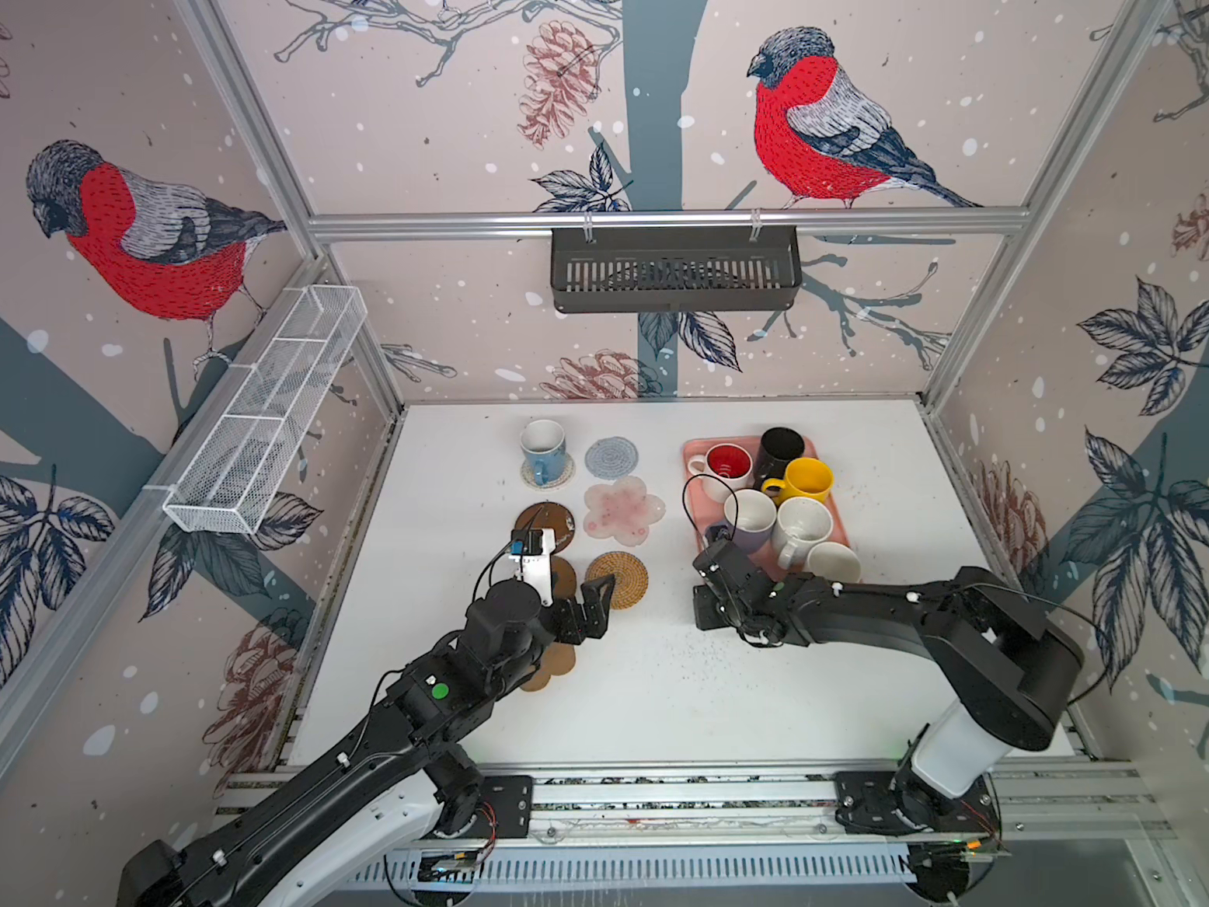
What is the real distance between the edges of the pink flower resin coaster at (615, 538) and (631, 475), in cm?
13.2
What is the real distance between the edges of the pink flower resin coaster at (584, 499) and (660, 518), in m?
0.148
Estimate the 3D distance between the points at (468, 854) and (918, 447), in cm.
104.3
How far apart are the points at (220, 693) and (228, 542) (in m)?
0.203
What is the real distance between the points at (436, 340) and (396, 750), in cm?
84.7
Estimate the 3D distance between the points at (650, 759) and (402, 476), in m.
0.695
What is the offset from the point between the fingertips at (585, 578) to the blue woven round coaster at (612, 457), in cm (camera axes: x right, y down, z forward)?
2.3, -16.0, 35.7
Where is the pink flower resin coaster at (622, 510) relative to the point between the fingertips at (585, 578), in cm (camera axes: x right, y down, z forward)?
4.5, -6.2, 28.3
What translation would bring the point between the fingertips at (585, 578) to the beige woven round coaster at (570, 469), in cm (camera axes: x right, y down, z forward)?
-5.9, -13.7, 34.9
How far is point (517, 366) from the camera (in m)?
1.213
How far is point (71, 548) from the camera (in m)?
0.573
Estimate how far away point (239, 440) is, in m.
0.753
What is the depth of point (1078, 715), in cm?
86.5
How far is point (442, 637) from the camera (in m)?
0.590
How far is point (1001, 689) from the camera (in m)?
0.451
